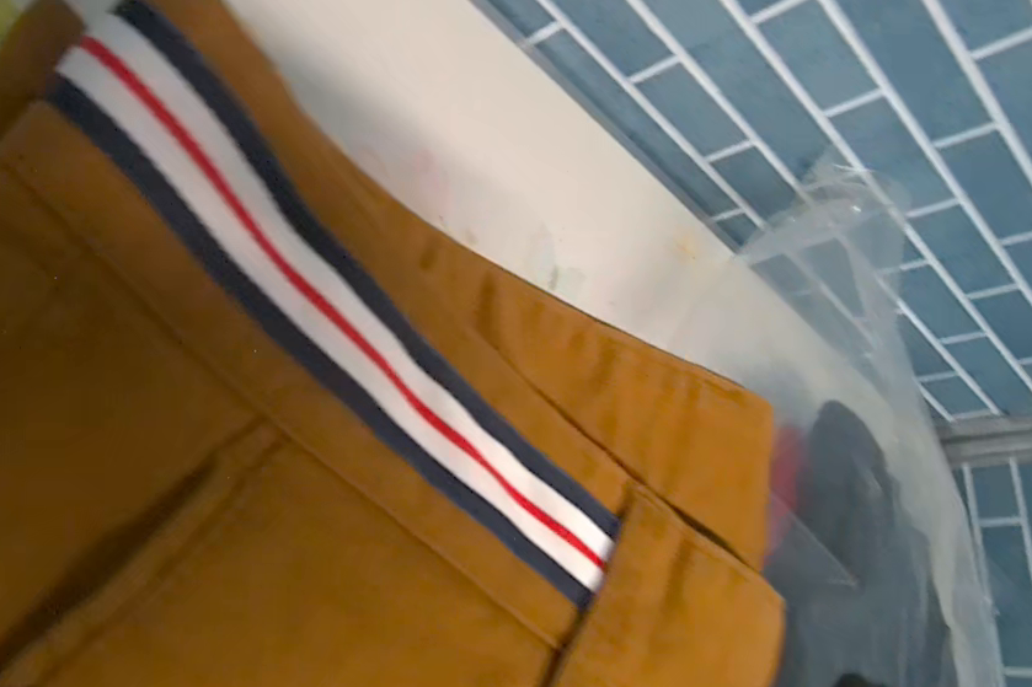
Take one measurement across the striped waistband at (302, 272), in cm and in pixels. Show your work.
True span ≈ 14.4 cm
Edges: (87, 35), (593, 593)
Span in pixels = √((593 − 87)² + (593 − 35)²) = 753 px
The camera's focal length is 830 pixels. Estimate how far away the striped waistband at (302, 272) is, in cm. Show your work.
Distance from the camera = focal length × true span / span in pixels = 830 × 14.4 / 753 = 15.9 cm
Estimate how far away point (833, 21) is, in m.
0.458
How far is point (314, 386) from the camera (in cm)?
15.3
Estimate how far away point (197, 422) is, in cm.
14.3
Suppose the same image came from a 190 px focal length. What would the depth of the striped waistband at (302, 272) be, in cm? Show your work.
Distance from the camera = focal length × true span / span in pixels = 190 × 14.4 / 753 = 3.6 cm
